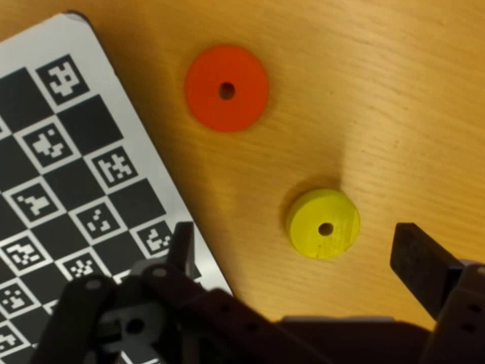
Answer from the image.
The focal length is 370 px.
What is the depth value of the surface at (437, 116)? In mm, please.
186
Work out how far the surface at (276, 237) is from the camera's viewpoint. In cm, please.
20.0
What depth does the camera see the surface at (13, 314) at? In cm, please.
18.4
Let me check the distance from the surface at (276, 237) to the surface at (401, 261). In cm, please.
6.5
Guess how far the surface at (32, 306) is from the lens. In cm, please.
18.4
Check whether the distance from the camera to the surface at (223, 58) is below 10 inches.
Yes.
